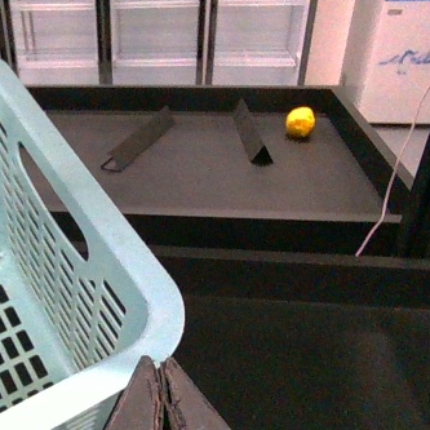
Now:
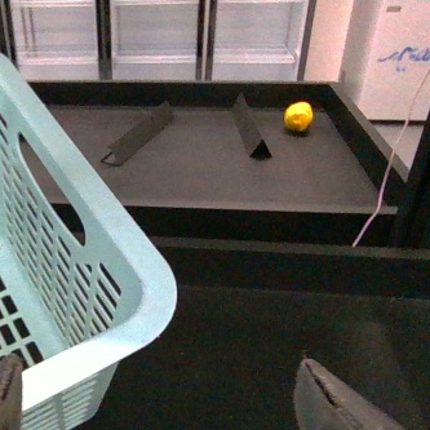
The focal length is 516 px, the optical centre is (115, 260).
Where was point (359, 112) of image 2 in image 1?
[361, 117]
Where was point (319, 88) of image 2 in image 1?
[320, 93]
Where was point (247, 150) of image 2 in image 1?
[248, 156]
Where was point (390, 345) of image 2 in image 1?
[396, 356]
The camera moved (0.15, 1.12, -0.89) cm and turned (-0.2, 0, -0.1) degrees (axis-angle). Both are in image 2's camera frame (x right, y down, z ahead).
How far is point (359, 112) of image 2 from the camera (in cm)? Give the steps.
Match in image 1: (361, 117)
Lens distortion: small
Corrected for the turn = (361, 117) rotated by (0.2, 0, 0.1) degrees = (361, 115)
Parallax in y = 115 - 112 = 3 px, too small to triangulate
Estimated depth ≈ 107.5 cm
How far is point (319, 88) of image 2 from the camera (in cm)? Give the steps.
Match in image 1: (320, 93)
Lens distortion: small
Corrected for the turn = (320, 93) rotated by (0.2, 0, 0.1) degrees = (321, 91)
Parallax in y = 91 - 88 = 3 px, too small to triangulate
Estimated depth ≈ 121.0 cm
